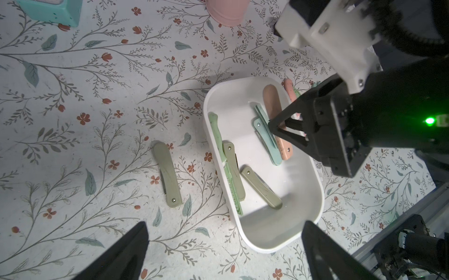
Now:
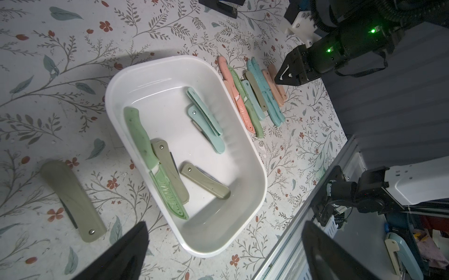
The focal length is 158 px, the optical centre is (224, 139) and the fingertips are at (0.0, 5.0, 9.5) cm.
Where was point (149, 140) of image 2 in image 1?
[221, 140]
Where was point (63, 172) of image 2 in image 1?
[165, 151]
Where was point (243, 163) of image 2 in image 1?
[299, 180]
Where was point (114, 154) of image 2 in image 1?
[195, 146]
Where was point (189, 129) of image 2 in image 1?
[252, 137]
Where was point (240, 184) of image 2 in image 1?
[292, 199]
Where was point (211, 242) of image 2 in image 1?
[260, 242]
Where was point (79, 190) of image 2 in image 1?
[171, 167]
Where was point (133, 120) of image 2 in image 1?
[212, 122]
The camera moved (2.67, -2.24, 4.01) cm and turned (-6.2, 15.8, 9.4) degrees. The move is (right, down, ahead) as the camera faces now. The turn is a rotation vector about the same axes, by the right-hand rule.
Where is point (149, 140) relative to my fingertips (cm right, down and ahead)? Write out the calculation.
Match in image 1: (221, 140)
Lens distortion: small
Without the rotation = (221, 140) rotated by (6.2, -15.8, -9.4) degrees = (175, 127)
Parallax in x = 175 - 149 = 26 px
Pixels from centre = 175 - 224 = -49 px
Depth = (focal length * move right - pixels from centre * move ahead) / parallax = (158 * 2.67 - (-49) * 4.01) / 26 = (421.86 - (-196.49)) / 26 = 618.35 / 26 = 23.8 cm
Right of the camera = (x - centre x) * depth / focal length = (149 - 224) * 23.8 / 158 = -11.3 cm
Down from the camera = (y - centre y) * depth / focal length = (140 - 139) * 23.8 / 158 = 0.2 cm
Offset = (right, down, depth) - fingertips = (-11.3, 0.2, 23.8) - (0.0, 5.0, 9.5) = (-11.3, -4.8, 14.3) cm
Between the fingers? no
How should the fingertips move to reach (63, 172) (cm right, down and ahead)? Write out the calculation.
Match in image 1: (165, 151)
Lens distortion: small
Without the rotation = (165, 151) rotated by (6.2, -15.8, -9.4) degrees = (111, 149)
Parallax in x = 111 - 63 = 48 px
Pixels from centre = 111 - 224 = -113 px
Depth = (focal length * move right - pixels from centre * move ahead) / parallax = (158 * 2.67 - (-113) * 4.01) / 48 = (421.86 - (-453.13)) / 48 = 874.99 / 48 = 18.2 cm
Right of the camera ≈ -18.6 cm
Down from the camera ≈ 3.5 cm
Offset = (right, down, depth) - fingertips = (-18.6, 3.5, 18.2) - (0.0, 5.0, 9.5) = (-18.6, -1.5, 8.7) cm
Between the fingers? no
